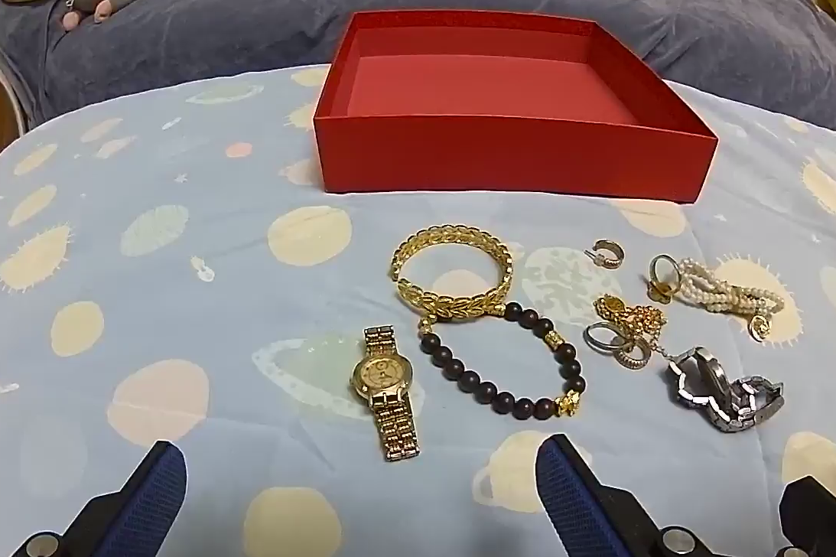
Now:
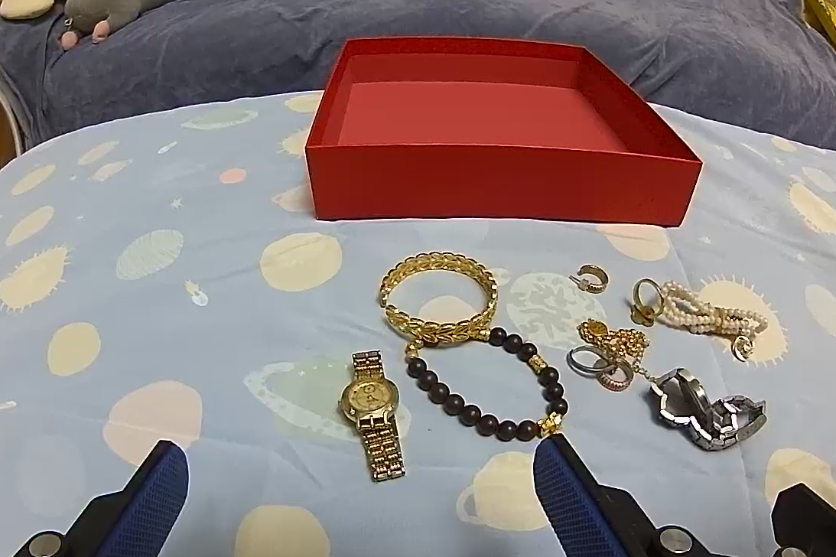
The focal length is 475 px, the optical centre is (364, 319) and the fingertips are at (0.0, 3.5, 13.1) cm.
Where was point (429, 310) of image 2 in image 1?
[443, 284]
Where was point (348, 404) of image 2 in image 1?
[360, 381]
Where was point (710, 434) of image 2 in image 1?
[729, 415]
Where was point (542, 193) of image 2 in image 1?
[556, 167]
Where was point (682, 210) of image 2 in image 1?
[697, 187]
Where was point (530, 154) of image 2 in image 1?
[543, 127]
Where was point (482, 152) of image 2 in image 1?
[496, 123]
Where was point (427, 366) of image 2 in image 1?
[441, 341]
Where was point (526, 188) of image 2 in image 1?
[539, 161]
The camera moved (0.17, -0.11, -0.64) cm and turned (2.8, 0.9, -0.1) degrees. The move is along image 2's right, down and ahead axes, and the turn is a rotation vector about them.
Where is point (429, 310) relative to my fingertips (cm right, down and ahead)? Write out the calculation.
In image 1: (443, 284)
Lens distortion: small
With the camera's turn undone = (443, 284) rotated by (-2.8, -0.9, 0.1) degrees = (435, 307)
Disparity in x = 435 − 429 = 6 px, too small to triangulate
Estimated depth ≈ 22.7 cm
Right of the camera = (x − centre x) × depth ÷ focal length = (429 − 364) × 22.7 ÷ 475 = 3.1 cm
Down from the camera = (y − centre y) × depth ÷ focal length = (310 − 319) × 22.7 ÷ 475 = -0.4 cm
Offset = (right, down, depth) − fingertips = (3.1, -0.4, 22.7) − (0.0, 3.5, 13.1) = (3.1, -3.9, 9.6) cm
Would closing now pinch that exact spot? no
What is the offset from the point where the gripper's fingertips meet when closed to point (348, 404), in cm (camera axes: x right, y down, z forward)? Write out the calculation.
In image 1: (360, 381)
Lens distortion: small
With the camera's turn undone = (360, 381) rotated by (-2.8, -0.9, 0.1) degrees = (352, 405)
Disparity in x = 352 − 348 = 4 px, too small to triangulate
Estimated depth ≈ 18.4 cm
Right of the camera = (x − centre x) × depth ÷ focal length = (348 − 364) × 18.4 ÷ 475 = -0.6 cm
Down from the camera = (y − centre y) × depth ÷ focal length = (404 − 319) × 18.4 ÷ 475 = 3.3 cm
Offset = (right, down, depth) − fingertips = (-0.6, 3.3, 18.4) − (0.0, 3.5, 13.1) = (-0.6, -0.2, 5.3) cm
Would closing now pinch that exact spot? no
